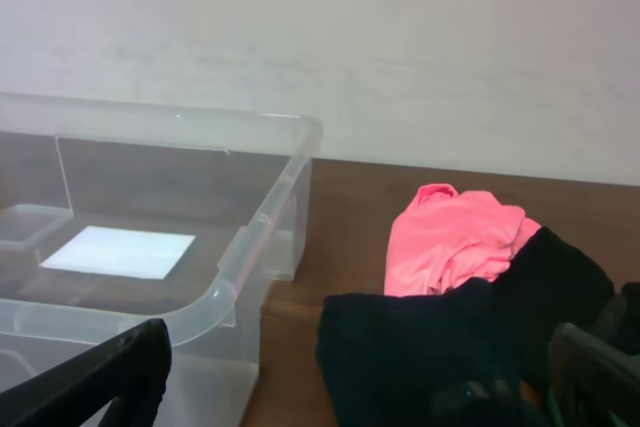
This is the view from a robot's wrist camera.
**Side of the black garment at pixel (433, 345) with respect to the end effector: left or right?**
For the black garment at pixel (433, 345), it's right.

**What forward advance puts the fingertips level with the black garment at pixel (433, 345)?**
Close to 12.0 centimetres.

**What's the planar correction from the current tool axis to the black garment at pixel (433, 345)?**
Shift 4.8 centimetres to the right and 11.2 centimetres down.

